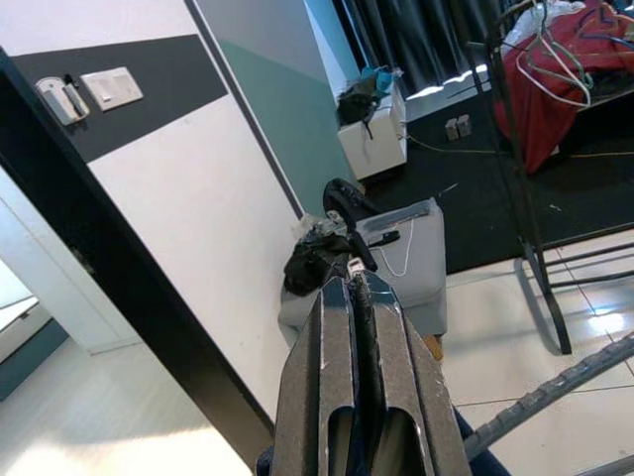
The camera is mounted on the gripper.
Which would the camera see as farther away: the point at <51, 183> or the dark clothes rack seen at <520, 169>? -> The dark clothes rack seen at <520, 169>.
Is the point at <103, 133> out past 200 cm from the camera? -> No.
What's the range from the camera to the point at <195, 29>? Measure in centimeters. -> 133.1 cm.
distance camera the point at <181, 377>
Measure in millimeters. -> 990 mm.
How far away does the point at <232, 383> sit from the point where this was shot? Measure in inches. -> 38.4 in.
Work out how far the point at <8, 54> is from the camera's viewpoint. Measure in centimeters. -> 73.5 cm.
